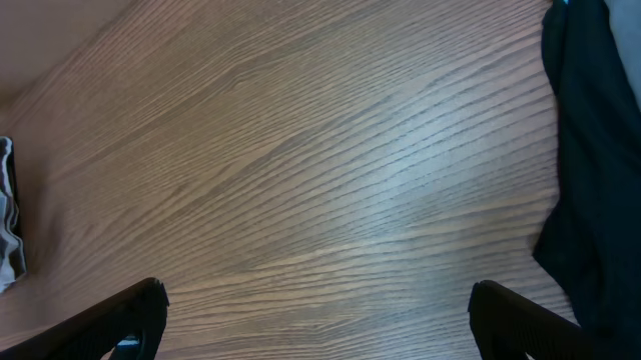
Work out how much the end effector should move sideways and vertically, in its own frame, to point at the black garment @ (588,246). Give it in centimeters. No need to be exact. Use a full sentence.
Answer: Aligning the claw with the black garment @ (588,246) in the end effector's frame takes 19 cm right and 7 cm down.
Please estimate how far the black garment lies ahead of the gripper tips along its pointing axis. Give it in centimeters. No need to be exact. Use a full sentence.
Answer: The axial distance from the jaws to the black garment is 12 cm.
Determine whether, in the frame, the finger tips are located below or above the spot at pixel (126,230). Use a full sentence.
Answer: In the frame, the finger tips are below the spot at pixel (126,230).
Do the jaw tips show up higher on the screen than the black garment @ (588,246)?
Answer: No.
